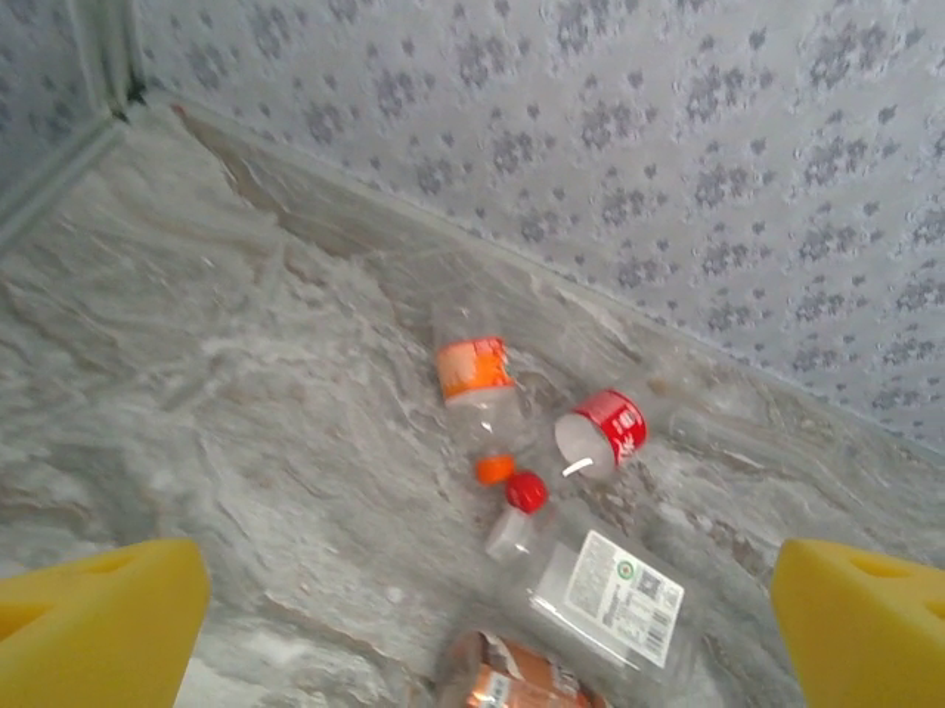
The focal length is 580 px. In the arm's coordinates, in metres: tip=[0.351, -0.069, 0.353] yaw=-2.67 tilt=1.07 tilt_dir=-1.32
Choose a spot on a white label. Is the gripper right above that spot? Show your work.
White label: pixel (628, 598)
Going straight down, the gripper lands at: (286, 685)
Gap right in the picture ≈ 0.220 m
Gap up in the picture ≈ 0.057 m
Picture right, in the arm's axes = (cos(yaw), sin(yaw)) = (cos(-2.67), sin(-2.67)) = (-0.891, -0.454)
Picture up, in the arm's axes = (-sin(yaw), cos(yaw)) = (0.454, -0.891)
Move = gap right × picture right + gap up × picture up = 0.220 × (-0.891, -0.454) + 0.057 × (0.454, -0.891) = (-0.170, -0.151) m
New position = tip + move = (0.351, -0.069) + (-0.170, -0.151) = (0.181, -0.220) m
Length of the move = √((-0.170)² + (-0.151)²) = 0.227 m
Lined up (within 0.02 m)? 0.227 ≥ 0.02, so no
